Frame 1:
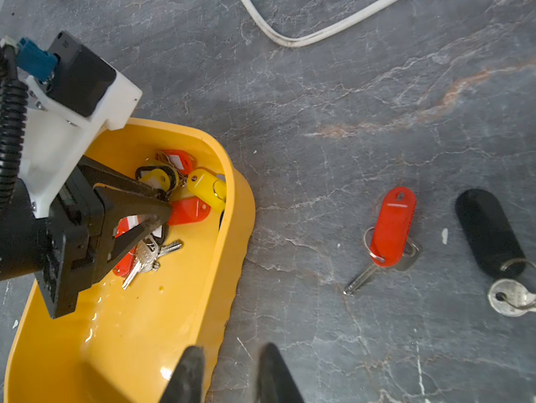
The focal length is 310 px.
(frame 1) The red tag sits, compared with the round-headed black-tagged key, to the left in the photo.
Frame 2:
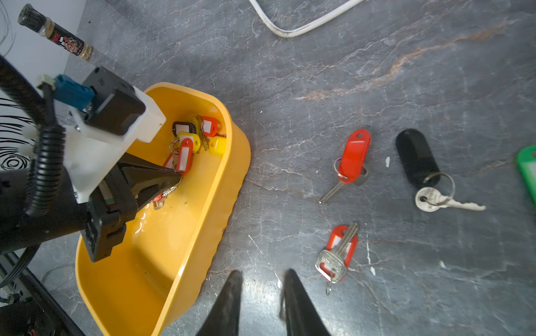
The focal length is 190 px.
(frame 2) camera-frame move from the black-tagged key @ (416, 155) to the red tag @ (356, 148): 4.4 cm left, 0.7 cm up and 1.4 cm forward
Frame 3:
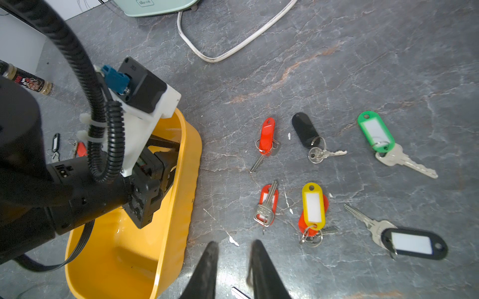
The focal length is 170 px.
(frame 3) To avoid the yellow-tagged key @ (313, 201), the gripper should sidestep left.
